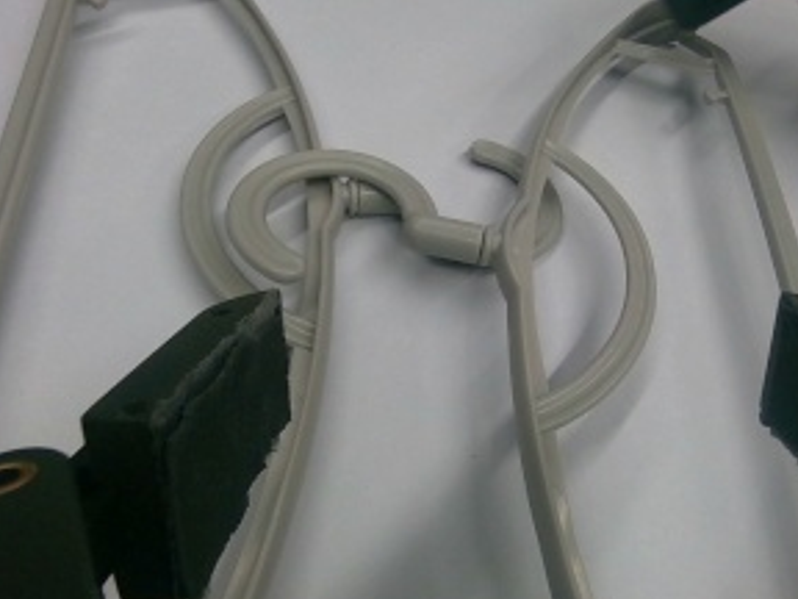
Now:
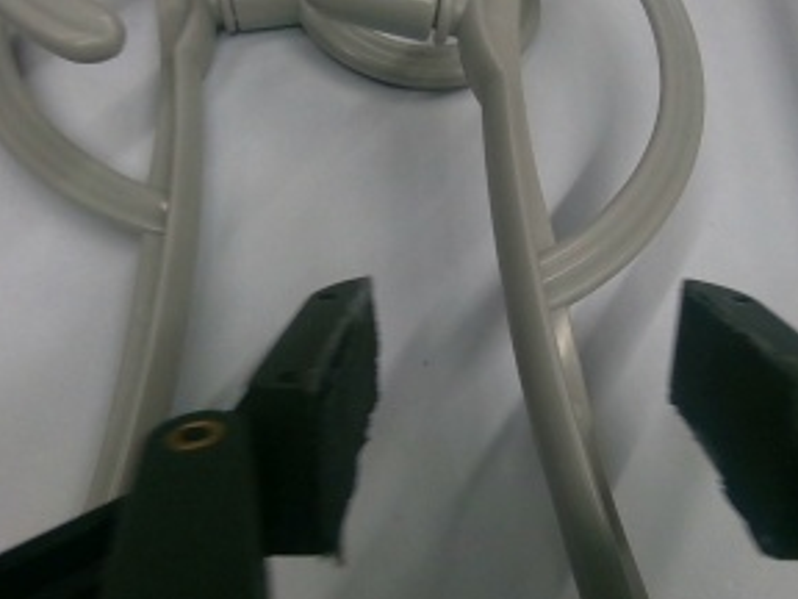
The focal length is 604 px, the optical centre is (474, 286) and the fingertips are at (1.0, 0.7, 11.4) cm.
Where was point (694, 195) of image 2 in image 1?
[645, 359]
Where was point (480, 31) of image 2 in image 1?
[507, 261]
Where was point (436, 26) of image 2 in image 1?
[481, 257]
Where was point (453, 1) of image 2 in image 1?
[491, 242]
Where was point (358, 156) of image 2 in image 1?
[433, 309]
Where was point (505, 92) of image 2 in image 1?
[521, 300]
